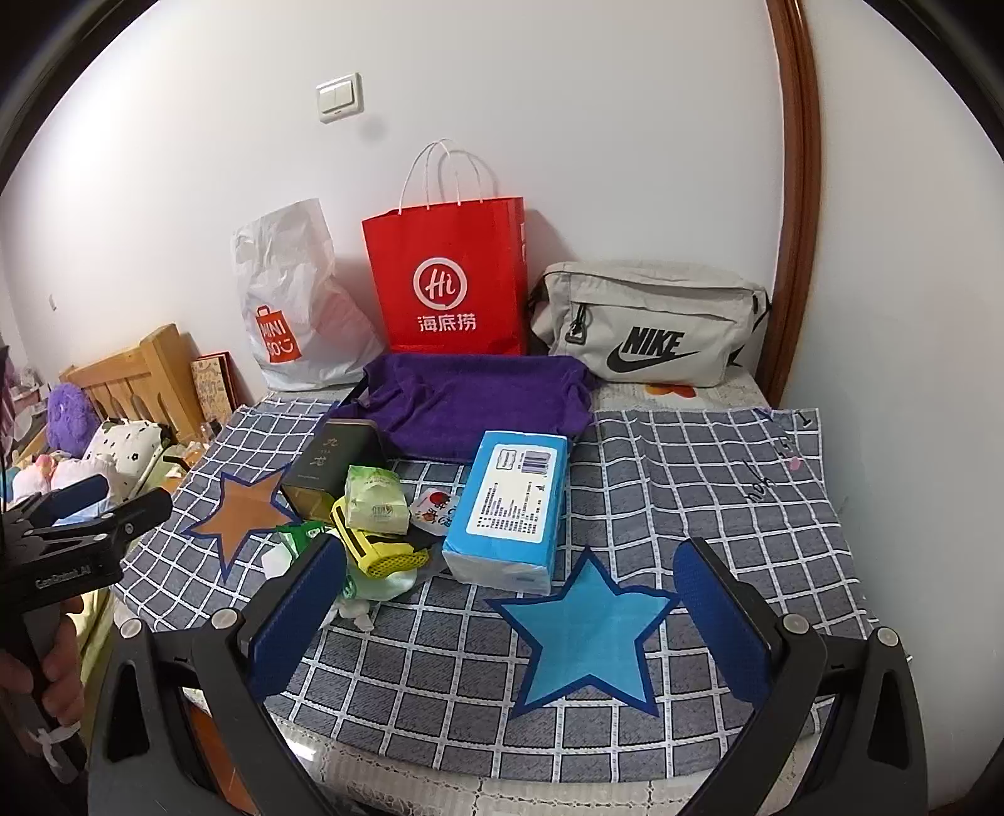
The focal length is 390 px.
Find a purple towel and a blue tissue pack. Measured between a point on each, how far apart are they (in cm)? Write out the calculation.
Purple towel: pixel (433, 406), depth ≈ 55.7 cm
Blue tissue pack: pixel (503, 533), depth ≈ 31.1 cm
Difference across the image ≈ 15.9 cm
Depth difference = 55.7 − 31.1 = 24.6 cm
Straight-line distance = √(difference across the image² + depth difference²) = √(15.9² + 24.6²) = 29.3 cm
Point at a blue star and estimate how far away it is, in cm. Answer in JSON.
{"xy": [587, 633], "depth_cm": 28.3}
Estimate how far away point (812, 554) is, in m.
0.30
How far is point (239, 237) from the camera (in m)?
0.44
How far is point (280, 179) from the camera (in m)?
0.55
